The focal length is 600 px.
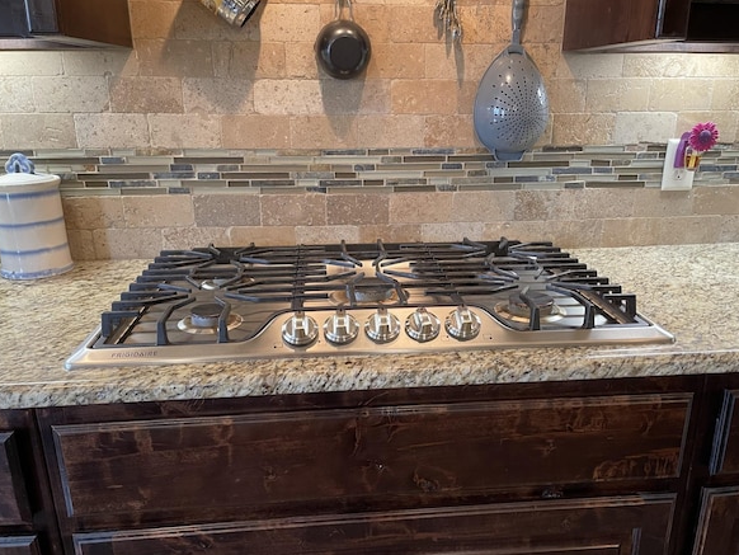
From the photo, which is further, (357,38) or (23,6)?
(357,38)

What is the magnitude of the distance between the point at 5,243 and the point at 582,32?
4.30 ft

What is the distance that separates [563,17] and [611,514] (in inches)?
42.1

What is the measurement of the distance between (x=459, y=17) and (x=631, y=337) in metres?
0.81

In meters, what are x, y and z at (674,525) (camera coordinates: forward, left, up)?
(1.04, -0.53, -0.43)

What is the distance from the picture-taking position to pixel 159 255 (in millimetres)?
1404

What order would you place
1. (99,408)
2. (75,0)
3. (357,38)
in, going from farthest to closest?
(357,38)
(75,0)
(99,408)

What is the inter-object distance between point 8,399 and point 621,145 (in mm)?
1376

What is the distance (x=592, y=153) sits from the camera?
1.47 metres

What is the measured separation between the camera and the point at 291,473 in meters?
0.93

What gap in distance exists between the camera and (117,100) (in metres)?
1.33

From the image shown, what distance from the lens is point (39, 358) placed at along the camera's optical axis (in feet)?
3.04

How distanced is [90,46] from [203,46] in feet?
0.74

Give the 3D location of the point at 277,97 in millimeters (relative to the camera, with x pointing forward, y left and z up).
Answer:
(1364, 208, 408)

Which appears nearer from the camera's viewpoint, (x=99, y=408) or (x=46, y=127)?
(x=99, y=408)

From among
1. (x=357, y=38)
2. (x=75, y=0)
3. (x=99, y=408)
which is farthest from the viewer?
(x=357, y=38)

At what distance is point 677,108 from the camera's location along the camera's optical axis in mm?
1455

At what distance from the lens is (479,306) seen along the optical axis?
3.44ft

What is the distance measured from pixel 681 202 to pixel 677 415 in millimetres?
763

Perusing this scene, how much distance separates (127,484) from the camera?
0.91m

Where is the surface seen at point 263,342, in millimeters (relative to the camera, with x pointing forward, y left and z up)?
(943, 166, -102)

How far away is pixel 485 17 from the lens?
136 cm

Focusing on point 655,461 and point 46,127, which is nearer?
point 655,461
